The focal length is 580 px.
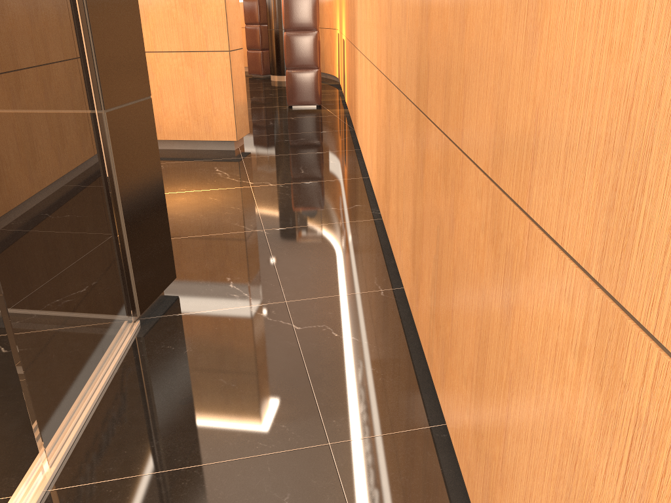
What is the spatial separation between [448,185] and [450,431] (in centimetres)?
72

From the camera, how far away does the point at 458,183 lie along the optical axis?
1.51m

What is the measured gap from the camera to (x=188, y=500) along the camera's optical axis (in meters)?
1.64

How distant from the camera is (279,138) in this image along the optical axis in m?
6.24

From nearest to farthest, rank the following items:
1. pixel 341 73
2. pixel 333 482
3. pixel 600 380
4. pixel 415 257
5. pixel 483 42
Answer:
1. pixel 600 380
2. pixel 483 42
3. pixel 333 482
4. pixel 415 257
5. pixel 341 73

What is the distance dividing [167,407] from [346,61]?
6046 mm

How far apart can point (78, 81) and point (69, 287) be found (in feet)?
2.36

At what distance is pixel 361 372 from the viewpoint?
7.21ft

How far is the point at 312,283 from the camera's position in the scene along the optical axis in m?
2.92

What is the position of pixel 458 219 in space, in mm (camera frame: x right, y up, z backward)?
(322, 83, -1525)

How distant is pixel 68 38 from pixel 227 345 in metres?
1.27

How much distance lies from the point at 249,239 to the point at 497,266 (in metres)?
2.46

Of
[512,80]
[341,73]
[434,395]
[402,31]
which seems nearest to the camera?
[512,80]

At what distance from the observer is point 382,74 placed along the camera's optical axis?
3.25 m

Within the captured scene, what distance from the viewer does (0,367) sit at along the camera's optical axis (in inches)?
89.6

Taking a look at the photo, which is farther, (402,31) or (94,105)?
(402,31)

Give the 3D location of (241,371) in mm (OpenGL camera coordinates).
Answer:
(-359, -459, -2220)

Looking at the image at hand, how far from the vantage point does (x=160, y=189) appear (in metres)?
2.68

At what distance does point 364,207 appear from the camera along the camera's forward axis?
401 centimetres

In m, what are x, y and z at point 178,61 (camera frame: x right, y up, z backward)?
(-1.47, 1.78, -5.45)

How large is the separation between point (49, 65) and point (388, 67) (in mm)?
1655

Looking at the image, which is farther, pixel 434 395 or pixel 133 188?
pixel 133 188
